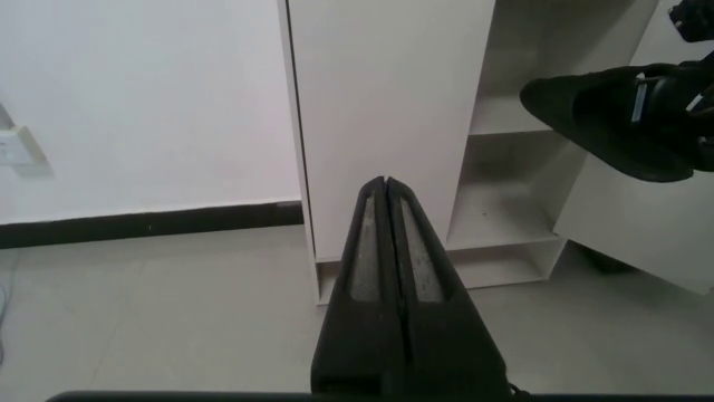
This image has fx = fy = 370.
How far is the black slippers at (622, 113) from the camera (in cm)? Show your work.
Physical size: about 9.3 cm
Endpoints: (615, 69), (632, 177)
Apparent size = sqrt((632 - 615)^2 + (177 - 69)^2) = 109 px
Depth = focal length * physical size / apparent size = 370 * 9.3 / 109 = 31.6 cm
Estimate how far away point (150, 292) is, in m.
0.648
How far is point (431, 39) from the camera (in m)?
0.376
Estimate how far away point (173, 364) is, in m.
0.558
